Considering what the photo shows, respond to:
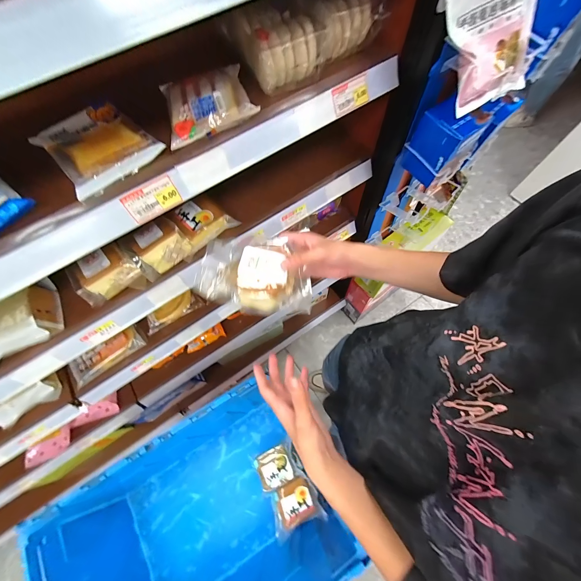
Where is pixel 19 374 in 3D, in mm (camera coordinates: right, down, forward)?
(-484, 149, 473)

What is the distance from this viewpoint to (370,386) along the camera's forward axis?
1.227 ft

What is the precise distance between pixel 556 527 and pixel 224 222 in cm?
54.3

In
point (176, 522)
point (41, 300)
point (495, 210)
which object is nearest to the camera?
point (41, 300)

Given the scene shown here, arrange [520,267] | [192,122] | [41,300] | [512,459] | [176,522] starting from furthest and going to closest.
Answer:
[176,522] > [41,300] > [192,122] > [520,267] > [512,459]

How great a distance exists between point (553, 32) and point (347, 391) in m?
0.58

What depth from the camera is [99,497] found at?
719 mm

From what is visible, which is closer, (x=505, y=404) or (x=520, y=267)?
(x=505, y=404)

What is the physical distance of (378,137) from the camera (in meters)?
0.60

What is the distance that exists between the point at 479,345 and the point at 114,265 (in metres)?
0.54

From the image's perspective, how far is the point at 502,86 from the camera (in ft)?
1.27

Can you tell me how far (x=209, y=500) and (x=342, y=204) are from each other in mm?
975

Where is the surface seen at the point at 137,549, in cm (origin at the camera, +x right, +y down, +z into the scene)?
(-43.6, 73.6, 75.3)

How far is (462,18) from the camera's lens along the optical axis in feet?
1.13

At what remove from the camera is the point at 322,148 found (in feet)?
2.04

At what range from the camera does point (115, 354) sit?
66.5 centimetres

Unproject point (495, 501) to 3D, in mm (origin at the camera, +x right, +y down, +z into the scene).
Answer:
(144, 148, 186)

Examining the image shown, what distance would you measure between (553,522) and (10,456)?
1026 millimetres

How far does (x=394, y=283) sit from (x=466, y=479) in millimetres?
274

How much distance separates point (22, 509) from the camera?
1.13 meters

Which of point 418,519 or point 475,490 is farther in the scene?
point 418,519

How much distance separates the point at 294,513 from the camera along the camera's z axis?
687 mm

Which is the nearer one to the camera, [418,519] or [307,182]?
[418,519]
